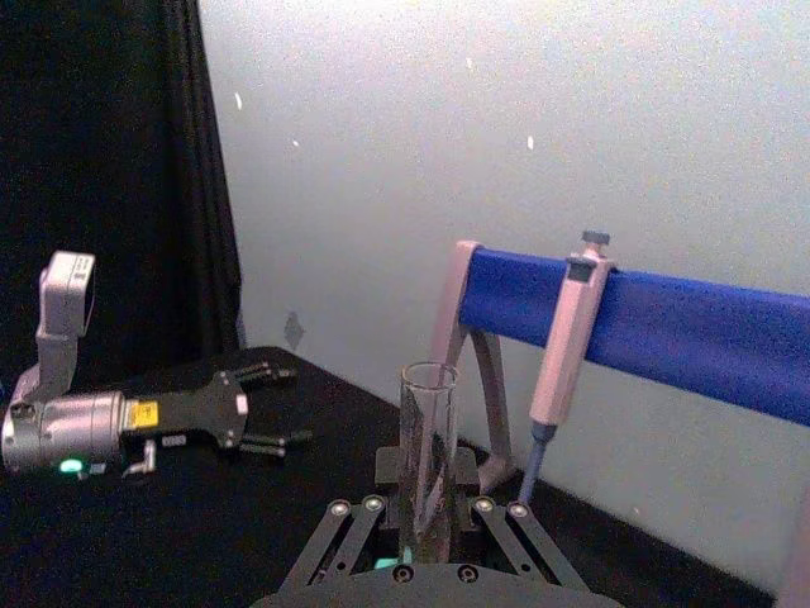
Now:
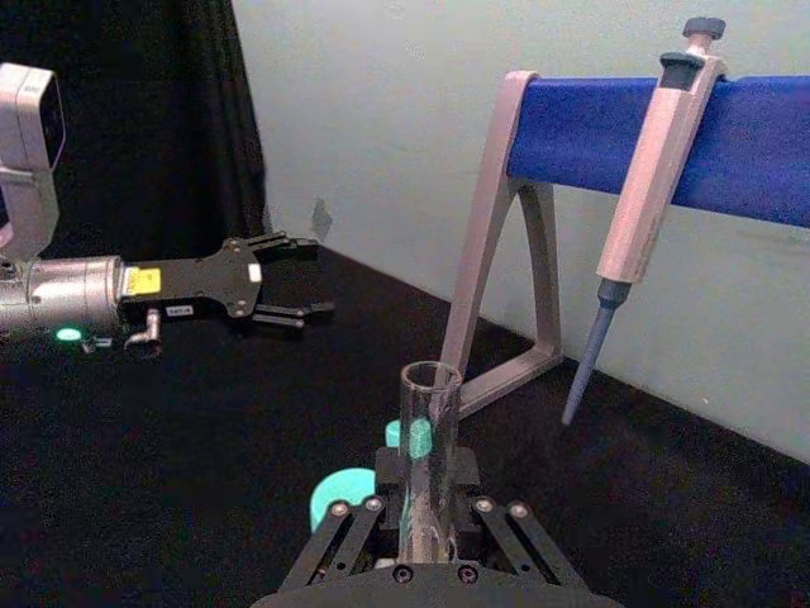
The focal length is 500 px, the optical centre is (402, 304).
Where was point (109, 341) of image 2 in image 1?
[102, 467]
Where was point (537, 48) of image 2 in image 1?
[482, 210]
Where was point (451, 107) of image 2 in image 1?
[412, 246]
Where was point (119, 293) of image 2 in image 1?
[121, 426]
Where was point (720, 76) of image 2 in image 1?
[612, 270]
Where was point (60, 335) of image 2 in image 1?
[63, 466]
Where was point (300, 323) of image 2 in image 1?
[282, 452]
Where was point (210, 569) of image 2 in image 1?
out of view
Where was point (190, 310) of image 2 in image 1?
[183, 440]
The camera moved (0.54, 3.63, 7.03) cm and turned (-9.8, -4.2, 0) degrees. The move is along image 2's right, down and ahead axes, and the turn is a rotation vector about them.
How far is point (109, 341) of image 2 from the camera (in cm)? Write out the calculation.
In image 1: (102, 467)
Lens distortion: small
Corrected for the turn = (102, 467) rotated by (9.8, 4.2, 0) degrees = (160, 372)
Parallax in x = 160 − 109 = 51 px
Pixels from centre = 160 − 402 = -242 px
Depth = (focal length × move right − pixels from centre × move ahead) / parallax = (500 × 0.54 − (-242) × 7.03) / 51 = (270 − (-1701.26)) / 51 = 1971.26 / 51 = 38.7 cm
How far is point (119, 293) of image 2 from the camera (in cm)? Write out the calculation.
In image 1: (121, 426)
Lens distortion: small
Corrected for the turn = (121, 426) rotated by (9.8, 4.2, 0) degrees = (174, 335)
Parallax in x = 174 − 119 = 55 px
Pixels from centre = 174 − 402 = -228 px
Depth = (focal length × move right − pixels from centre × move ahead) / parallax = (500 × 0.54 − (-228) × 7.03) / 55 = (270 − (-1602.84)) / 55 = 1872.84 / 55 = 34.1 cm
